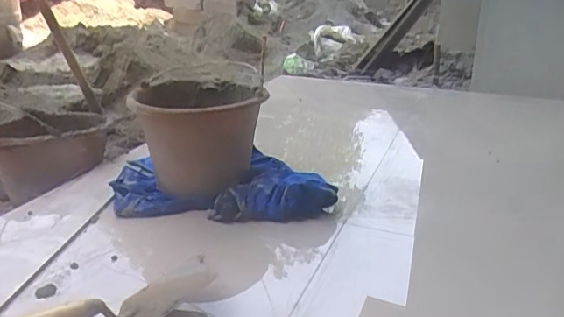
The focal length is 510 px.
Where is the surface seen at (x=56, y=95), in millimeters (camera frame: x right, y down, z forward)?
(-949, -267, 2142)

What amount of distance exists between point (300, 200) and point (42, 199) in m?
0.520

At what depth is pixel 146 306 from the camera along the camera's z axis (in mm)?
659

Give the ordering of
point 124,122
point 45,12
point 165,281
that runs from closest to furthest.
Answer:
1. point 165,281
2. point 45,12
3. point 124,122

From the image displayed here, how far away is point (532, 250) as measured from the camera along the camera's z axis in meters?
1.206

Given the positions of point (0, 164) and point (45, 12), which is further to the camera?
point (45, 12)

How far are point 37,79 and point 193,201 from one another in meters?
1.624

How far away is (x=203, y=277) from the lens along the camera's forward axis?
673mm

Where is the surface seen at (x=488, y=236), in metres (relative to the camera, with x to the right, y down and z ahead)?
(0.483, 0.184, 1.192)

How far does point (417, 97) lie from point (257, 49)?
3.755 ft

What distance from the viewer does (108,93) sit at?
7.470ft

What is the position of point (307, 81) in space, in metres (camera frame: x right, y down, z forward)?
(0.114, -0.342, 2.246)

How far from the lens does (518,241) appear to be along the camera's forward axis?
1210 mm

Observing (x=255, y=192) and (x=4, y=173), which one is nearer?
(x=255, y=192)

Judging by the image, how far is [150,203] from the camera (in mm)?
959

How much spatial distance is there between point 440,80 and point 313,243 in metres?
1.501

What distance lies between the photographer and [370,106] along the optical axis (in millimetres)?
2121

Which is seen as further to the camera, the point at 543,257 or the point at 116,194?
the point at 543,257

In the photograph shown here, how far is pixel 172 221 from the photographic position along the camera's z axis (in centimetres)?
92.3

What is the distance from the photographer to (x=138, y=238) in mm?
927

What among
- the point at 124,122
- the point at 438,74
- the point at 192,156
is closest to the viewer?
the point at 192,156

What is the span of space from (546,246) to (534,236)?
0.053m

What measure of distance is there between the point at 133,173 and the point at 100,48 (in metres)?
1.780
